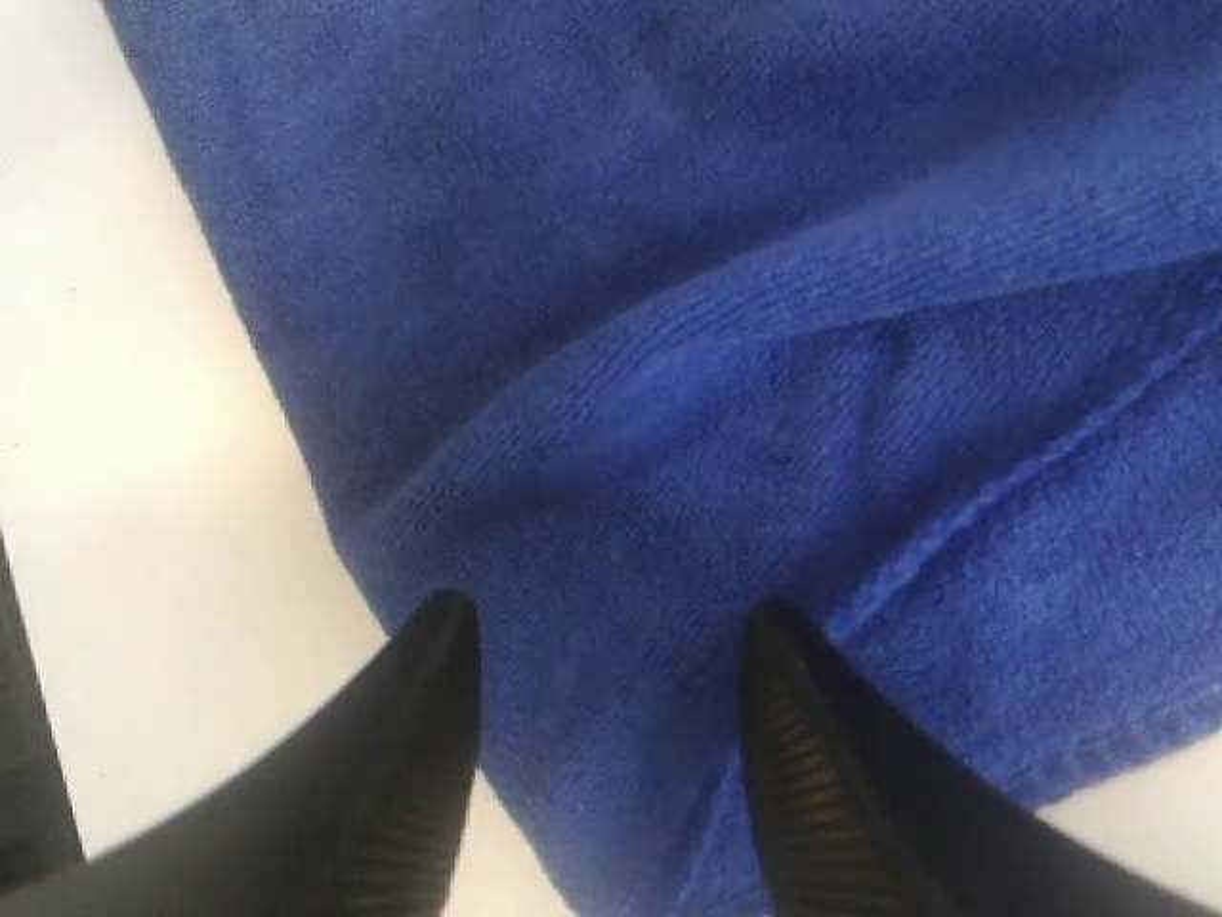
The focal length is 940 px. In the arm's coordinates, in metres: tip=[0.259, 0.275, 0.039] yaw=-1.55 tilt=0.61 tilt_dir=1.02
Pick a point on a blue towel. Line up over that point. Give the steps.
Blue towel: at (663, 314)
Going straight down, the gripper lands at: (647, 646)
Offset right in the image: about 0.006 m
Offset up in the image: about 0.045 m
Image right, in the arm's axes = (cos(yaw), sin(yaw)) = (cos(-1.55), sin(-1.55)) = (0.021, -1.000)
Image up, in the arm's axes = (-sin(yaw), cos(yaw)) = (1.000, 0.021)
Move = offset right * image right + offset up * image up = 0.006 * (0.021, -1.000) + 0.045 * (1.000, 0.021) = (0.045, -0.005) m
New position = tip + move = (0.259, 0.275) + (0.045, -0.005) = (0.304, 0.270) m
Length of the move = sqrt(0.045^2 + (-0.005)^2) = 0.045 m
Lined up to begin with (within 0.02 m)? 0.045 >= 0.02, so no
